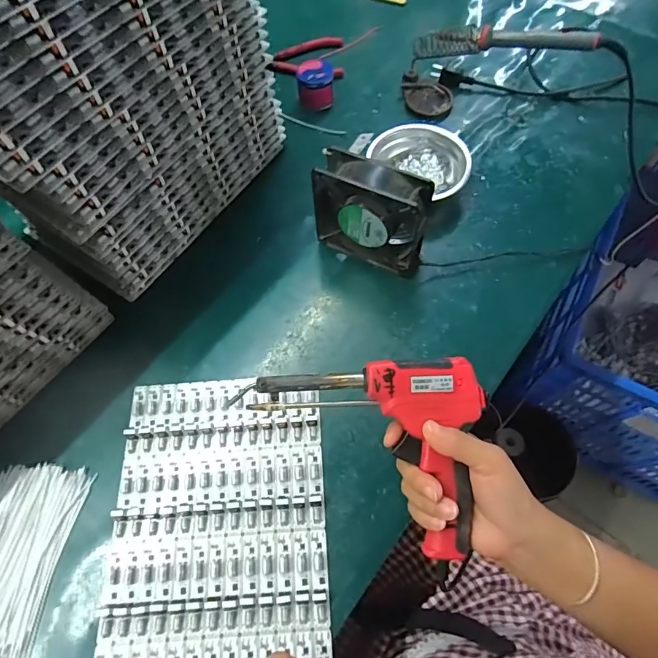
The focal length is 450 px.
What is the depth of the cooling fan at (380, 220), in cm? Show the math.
Edge pixels: (310, 174), (427, 219)
Real size parallel to the image plane ≈ 13.9 cm
Size in the image = √((427 − 310)² + (219 − 174)²) = 125 px
Depth = focal length × real size / size in the image = 450 × 13.9 / 125 = 50.0 cm
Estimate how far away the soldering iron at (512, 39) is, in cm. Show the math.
Edge pixels: (413, 48), (609, 39)
Real size parallel to the image plane ≈ 24.8 cm
Size in the image = √((609 − 413)² + (48 − 39)²) = 196 px
Depth = focal length × real size / size in the image = 450 × 24.8 / 196 = 56.9 cm
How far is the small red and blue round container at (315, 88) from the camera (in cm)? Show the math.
Edge pixels: (315, 59), (315, 111)
Real size parallel to the image plane ≈ 7.6 cm
Size in the image = 111 − 59 = 52 px
Depth = focal length × real size / size in the image = 450 × 7.6 / 52 = 65.8 cm
